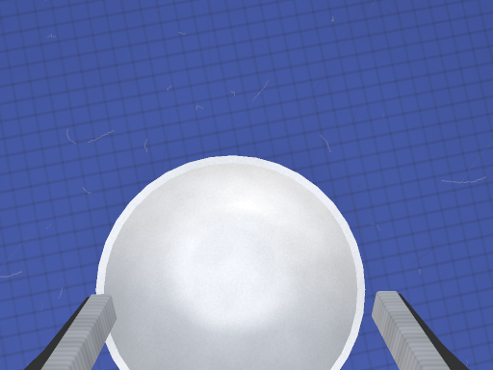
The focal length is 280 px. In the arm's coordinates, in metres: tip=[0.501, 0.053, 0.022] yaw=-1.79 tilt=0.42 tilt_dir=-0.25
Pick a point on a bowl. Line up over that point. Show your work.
Bowl: pixel (232, 272)
Going straight down, the gripper lands at: (243, 277)
Gap right in the image ≈ -0.006 m
Gap up in the image ≈ 0.003 m
Image right, in the arm's axes = (cos(yaw), sin(yaw)) = (cos(-1.79), sin(-1.79)) = (-0.217, -0.976)
Image up, in the arm's axes = (-sin(yaw), cos(yaw)) = (0.976, -0.217)
Move = gap right * image right + gap up * image up = -0.006 * (-0.217, -0.976) + 0.003 * (0.976, -0.217) = (0.004, 0.005) m
New position = tip + move = (0.501, 0.053) + (0.004, 0.005) = (0.505, 0.058) m
Length of the move = sqrt(0.004^2 + 0.005^2) = 0.006 m
Lined up already (within 0.02 m)? 0.006 < 0.02, so yes
